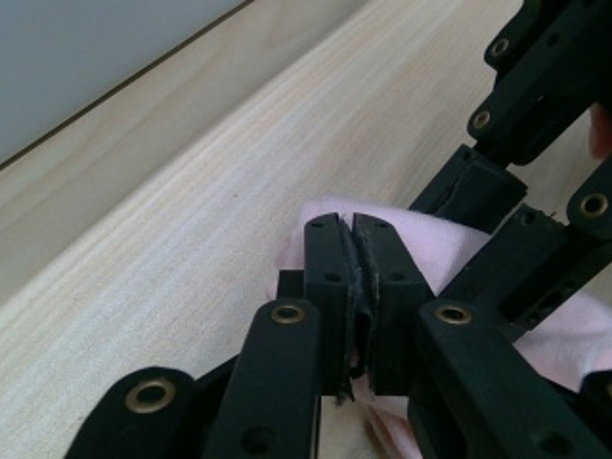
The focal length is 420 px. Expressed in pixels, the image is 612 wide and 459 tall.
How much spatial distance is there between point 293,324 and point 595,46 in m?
0.10

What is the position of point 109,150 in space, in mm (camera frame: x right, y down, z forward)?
(-71, -29, 151)

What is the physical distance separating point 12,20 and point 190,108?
62 millimetres

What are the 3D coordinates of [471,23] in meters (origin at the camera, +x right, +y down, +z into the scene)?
(0.083, -0.103, 0.206)

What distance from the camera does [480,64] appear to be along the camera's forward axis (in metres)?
0.19

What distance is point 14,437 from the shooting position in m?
0.10

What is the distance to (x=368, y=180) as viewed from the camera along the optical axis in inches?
6.01

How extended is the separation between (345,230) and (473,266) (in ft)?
0.10

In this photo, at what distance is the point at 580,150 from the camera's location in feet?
0.55

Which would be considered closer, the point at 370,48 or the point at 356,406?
the point at 356,406

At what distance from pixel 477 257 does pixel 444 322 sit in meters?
0.03

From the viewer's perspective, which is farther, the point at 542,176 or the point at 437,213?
the point at 542,176

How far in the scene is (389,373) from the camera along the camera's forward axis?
0.241ft

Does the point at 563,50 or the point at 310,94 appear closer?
the point at 563,50

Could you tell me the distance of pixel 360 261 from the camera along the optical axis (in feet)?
0.28

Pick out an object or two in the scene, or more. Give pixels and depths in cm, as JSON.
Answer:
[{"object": "cloth", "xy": [450, 236], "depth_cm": 10.5}]

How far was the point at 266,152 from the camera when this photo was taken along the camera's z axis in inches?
6.15

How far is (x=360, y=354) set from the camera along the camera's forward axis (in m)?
0.08
